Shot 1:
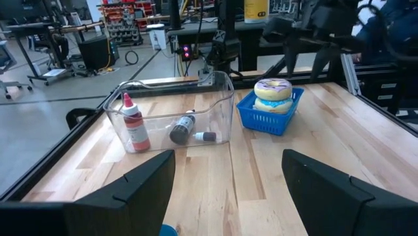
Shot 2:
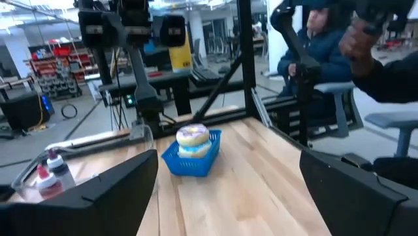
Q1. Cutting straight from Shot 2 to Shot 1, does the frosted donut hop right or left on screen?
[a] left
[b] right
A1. b

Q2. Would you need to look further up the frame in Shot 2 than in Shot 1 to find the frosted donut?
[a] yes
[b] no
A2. b

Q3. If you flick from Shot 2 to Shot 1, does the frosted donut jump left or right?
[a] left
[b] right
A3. b

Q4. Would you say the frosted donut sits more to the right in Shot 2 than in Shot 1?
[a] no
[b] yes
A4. a

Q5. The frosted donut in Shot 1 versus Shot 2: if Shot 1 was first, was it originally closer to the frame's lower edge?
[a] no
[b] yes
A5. a

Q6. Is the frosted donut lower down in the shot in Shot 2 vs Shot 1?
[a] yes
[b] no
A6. a

